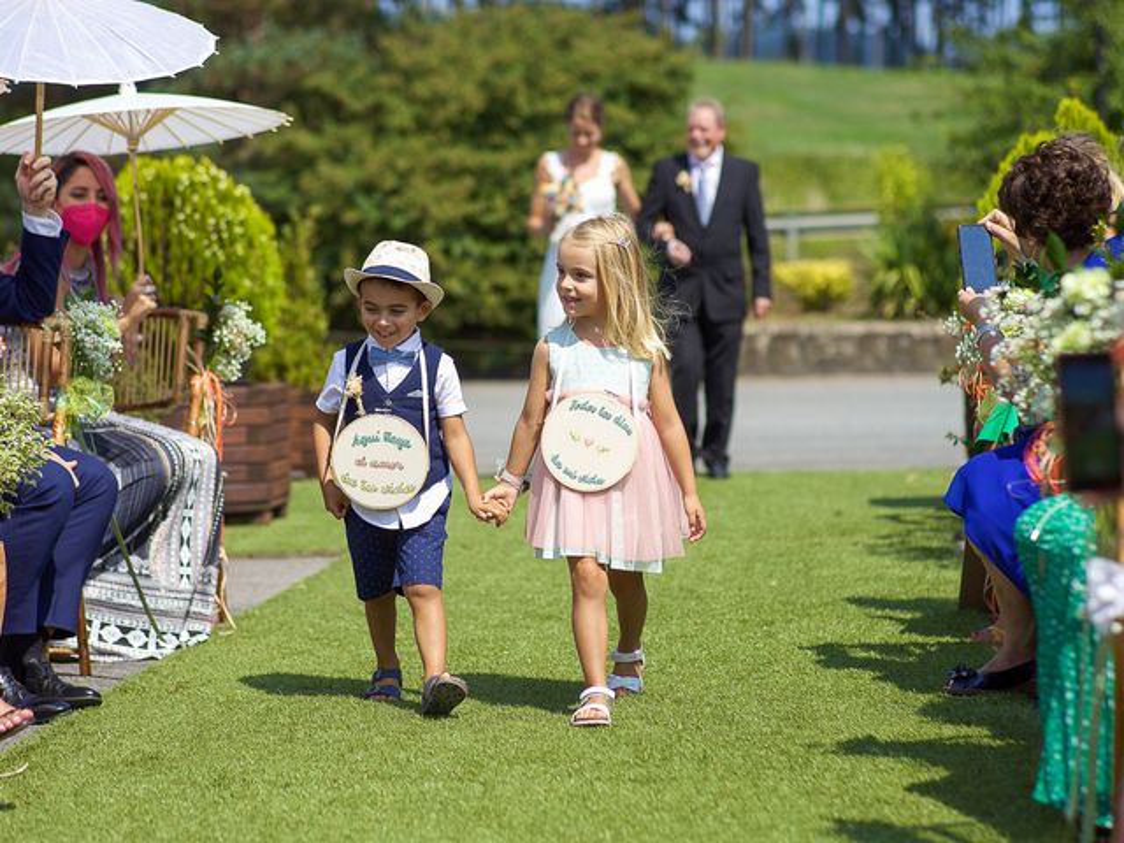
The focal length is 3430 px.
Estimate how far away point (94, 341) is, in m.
11.406
